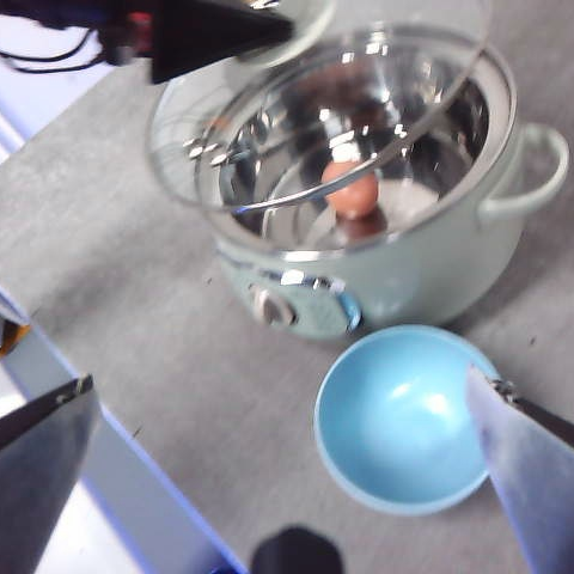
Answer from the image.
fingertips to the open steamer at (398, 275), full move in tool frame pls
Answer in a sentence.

You'd move 71 mm to the right, 46 mm down and 208 mm forward.

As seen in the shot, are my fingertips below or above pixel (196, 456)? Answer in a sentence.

The fingertips appear above pixel (196, 456) in the shot.

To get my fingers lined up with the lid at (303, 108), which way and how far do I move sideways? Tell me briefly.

Looks like 14 mm to the right.

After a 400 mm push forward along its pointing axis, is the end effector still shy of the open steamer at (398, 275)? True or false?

false

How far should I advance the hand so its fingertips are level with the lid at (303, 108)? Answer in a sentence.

That'd be 372 mm.

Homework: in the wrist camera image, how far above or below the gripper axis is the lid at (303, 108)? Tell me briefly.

Just 47 mm up.

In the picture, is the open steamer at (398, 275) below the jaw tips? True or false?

False.

